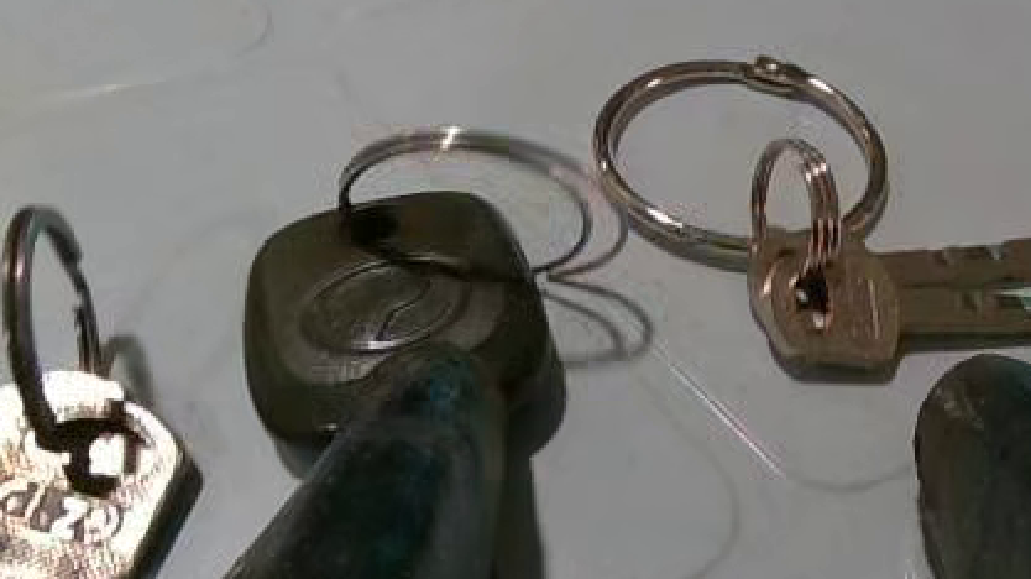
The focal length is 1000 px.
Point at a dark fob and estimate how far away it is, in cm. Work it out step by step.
Position in the image: (362, 285)
Opposite edges: (245, 341), (535, 287)
Size in pixels = √((535 - 245)² + (341 - 287)²) = 295 px
Real size ≈ 3.2 cm
Distance = focal length × real size / size in pixels = 1000 × 3.2 / 295 = 10.8 cm
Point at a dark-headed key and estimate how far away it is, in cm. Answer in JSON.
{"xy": [416, 317], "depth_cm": 11.0}
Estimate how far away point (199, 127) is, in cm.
14.0
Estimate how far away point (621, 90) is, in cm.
14.9
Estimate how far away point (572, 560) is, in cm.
10.4
